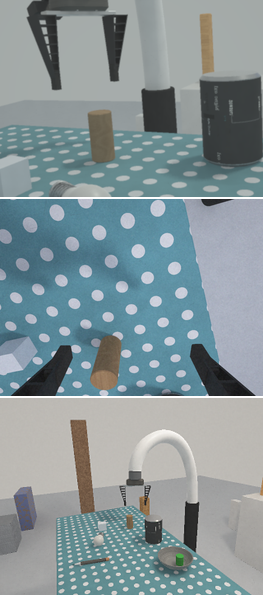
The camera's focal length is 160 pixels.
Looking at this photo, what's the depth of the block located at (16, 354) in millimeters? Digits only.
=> 222
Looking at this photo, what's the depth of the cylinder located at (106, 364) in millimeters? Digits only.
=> 195
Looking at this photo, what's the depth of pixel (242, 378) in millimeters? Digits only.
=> 1348
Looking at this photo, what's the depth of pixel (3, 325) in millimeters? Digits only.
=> 243
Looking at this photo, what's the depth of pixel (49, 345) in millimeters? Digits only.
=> 256
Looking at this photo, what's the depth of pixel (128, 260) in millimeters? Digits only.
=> 203
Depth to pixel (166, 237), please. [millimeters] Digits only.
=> 192
